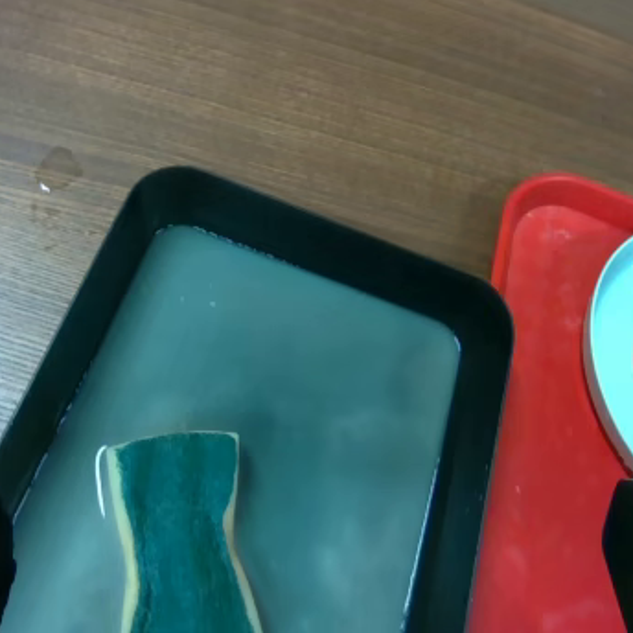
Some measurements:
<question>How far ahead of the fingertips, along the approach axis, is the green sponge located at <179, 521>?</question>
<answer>Around 3.8 inches forward.</answer>
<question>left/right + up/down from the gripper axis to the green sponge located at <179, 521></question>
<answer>The gripper should go 1.9 inches left and 4.1 inches down.</answer>
